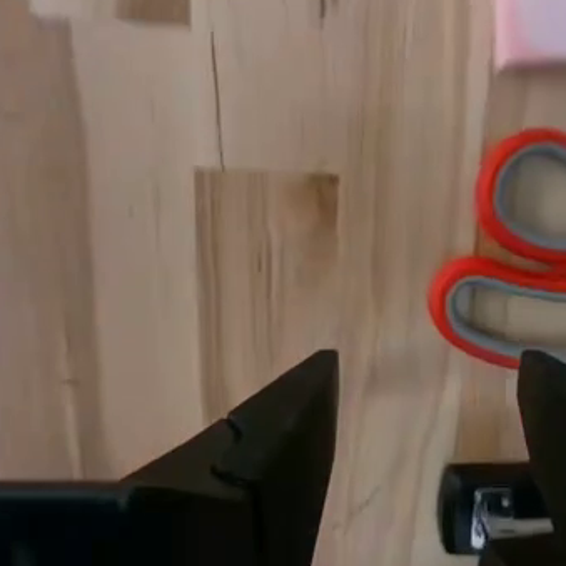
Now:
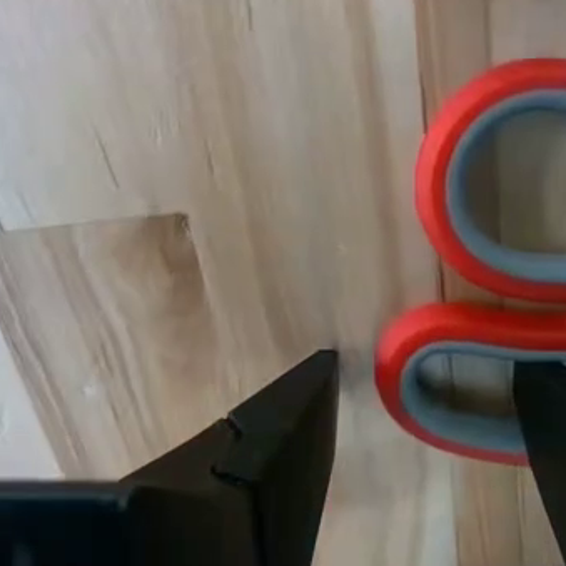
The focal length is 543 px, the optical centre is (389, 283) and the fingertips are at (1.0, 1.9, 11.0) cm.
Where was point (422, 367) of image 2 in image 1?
[458, 293]
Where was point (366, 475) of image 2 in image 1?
[407, 368]
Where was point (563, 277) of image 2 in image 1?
[548, 243]
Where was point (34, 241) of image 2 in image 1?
[241, 178]
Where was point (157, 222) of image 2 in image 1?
[320, 178]
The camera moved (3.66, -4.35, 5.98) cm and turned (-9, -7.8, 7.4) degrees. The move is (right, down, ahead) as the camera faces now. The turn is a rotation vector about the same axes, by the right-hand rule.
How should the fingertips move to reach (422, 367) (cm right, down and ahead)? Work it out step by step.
Same point in image 1: (458, 293)
Lens distortion: small
Without the rotation = (458, 293) rotated by (9, 7.8, -7.4) degrees = (531, 192)
Disparity in y = 192 - 367 = -175 px
Pixels from centre = 192 - 283 = -91 px
Depth = (focal length · move down - pixels from centre · move ahead) / disparity = (543 · (-4.35) - (-91) · 5.98) / (-175) = (-2362.05 - (-544.18)) / (-175) = -1817.87 / (-175) = 10.4 cm
Right of the camera = (x - centre x) · depth / focal length = (422 - 389) · 10.4 / 543 = 0.6 cm
Down from the camera = (y - centre y) · depth / focal length = (367 - 283) · 10.4 / 543 = 1.6 cm
Offset = (right, down, depth) - fingertips = (0.6, 1.6, 10.4) - (1.0, 1.9, 11.0) = (-0.4, -0.3, -0.6) cm
Between the fingers? yes
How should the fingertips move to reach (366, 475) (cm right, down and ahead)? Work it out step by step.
Same point in image 1: (407, 368)
Lens distortion: small
Without the rotation = (407, 368) rotated by (9, 7.8, -7.4) degrees = (486, 275)
Disparity in y = 275 - 475 = -200 px
Pixels from centre = 275 - 283 = -8 px
Depth = (focal length · move down - pixels from centre · move ahead) / disparity = (543 · (-4.35) - (-8) · 5.98) / (-200) = (-2362.05 - (-47.84)) / (-200) = -2314.21 / (-200) = 11.6 cm
Right of the camera = (x - centre x) · depth / focal length = (366 - 389) · 11.6 / 543 = -0.5 cm
Down from the camera = (y - centre y) · depth / focal length = (475 - 283) · 11.6 / 543 = 4.1 cm
Offset = (right, down, depth) - fingertips = (-0.5, 4.1, 11.6) - (1.0, 1.9, 11.0) = (-1.5, 2.2, 0.6) cm
Between the fingers? no
